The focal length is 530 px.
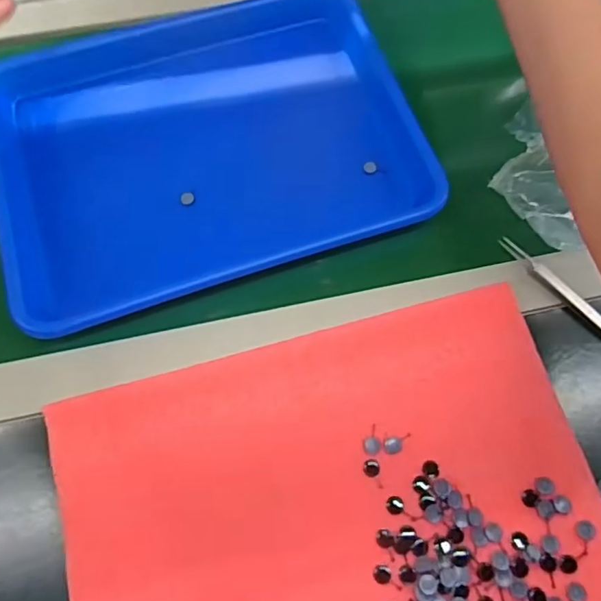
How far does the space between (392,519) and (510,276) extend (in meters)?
0.195

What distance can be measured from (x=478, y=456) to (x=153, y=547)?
0.720 feet

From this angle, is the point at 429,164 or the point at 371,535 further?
the point at 429,164

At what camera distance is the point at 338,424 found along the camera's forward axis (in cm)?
36.9

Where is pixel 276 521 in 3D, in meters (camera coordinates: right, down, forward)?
(-0.016, 0.142, 0.355)

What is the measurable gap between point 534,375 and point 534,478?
0.069 meters

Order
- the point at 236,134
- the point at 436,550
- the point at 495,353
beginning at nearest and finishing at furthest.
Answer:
the point at 436,550 → the point at 495,353 → the point at 236,134

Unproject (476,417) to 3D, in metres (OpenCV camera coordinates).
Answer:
(0.121, 0.080, 0.375)

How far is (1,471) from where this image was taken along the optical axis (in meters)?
0.363

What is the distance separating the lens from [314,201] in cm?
43.4

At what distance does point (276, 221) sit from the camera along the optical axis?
0.428 metres

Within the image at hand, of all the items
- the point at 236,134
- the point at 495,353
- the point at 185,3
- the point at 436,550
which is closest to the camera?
the point at 436,550

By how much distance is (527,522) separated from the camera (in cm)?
35.4

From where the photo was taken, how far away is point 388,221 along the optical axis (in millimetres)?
411

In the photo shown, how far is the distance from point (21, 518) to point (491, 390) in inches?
12.93

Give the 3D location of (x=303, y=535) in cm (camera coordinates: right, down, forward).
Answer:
(0.2, 15.0, 35.2)

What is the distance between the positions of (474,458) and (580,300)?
14.2 centimetres

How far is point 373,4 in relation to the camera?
0.530 meters

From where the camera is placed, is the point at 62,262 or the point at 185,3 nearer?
the point at 62,262

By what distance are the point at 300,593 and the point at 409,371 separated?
0.158 meters

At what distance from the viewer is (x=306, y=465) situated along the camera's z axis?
14.30 inches

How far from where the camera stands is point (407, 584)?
1.116 feet

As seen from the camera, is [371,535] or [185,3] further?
[185,3]
